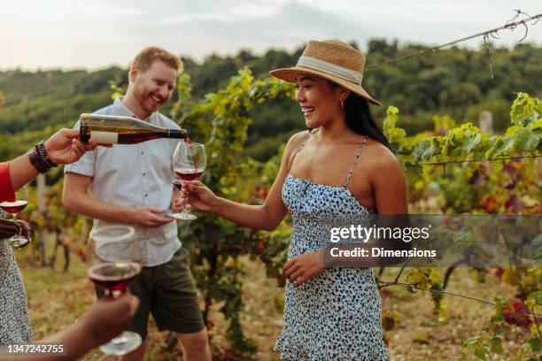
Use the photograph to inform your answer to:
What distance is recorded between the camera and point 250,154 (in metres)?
22.6

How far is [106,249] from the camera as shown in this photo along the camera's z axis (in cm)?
129

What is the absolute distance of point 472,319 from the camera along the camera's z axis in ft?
16.9

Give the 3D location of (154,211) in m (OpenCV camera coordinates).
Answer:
(-0.63, 0.16, 2.81)

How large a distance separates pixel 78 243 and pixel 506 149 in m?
7.87

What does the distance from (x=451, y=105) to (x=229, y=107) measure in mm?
19967

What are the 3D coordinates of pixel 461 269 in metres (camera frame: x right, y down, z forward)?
(2.63, 1.23, 7.21)

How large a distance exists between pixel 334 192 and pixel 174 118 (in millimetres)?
2310

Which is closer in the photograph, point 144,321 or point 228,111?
point 144,321

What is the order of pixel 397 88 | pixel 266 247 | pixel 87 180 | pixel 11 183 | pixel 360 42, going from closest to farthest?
pixel 11 183, pixel 87 180, pixel 266 247, pixel 397 88, pixel 360 42

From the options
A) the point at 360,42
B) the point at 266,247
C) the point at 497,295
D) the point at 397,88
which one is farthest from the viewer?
the point at 360,42

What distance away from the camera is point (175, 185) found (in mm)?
2566

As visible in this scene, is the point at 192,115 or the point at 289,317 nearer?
the point at 289,317

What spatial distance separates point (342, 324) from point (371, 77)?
22.0 m

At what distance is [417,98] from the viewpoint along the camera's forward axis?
2222 cm

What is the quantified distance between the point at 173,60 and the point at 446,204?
5034 millimetres

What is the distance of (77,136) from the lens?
2.33 meters

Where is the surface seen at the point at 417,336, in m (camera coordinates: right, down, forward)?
(1.32, 1.41, 4.73)

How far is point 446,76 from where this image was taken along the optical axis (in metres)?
23.0

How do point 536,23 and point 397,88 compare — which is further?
point 397,88

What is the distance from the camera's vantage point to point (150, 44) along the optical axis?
3156 mm

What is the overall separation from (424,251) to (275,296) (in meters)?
1.66

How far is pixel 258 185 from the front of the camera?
7.75 meters
